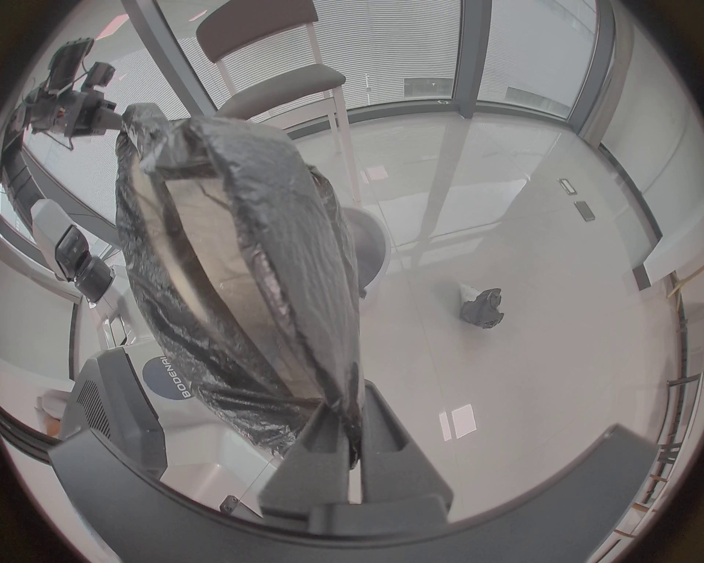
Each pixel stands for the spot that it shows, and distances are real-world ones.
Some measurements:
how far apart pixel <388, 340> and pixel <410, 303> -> 12.7 cm
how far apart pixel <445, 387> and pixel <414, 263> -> 38.1 cm
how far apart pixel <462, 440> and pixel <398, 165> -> 103.6 cm
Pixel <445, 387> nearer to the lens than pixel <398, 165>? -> Yes
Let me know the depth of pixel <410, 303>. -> 54.7 cm
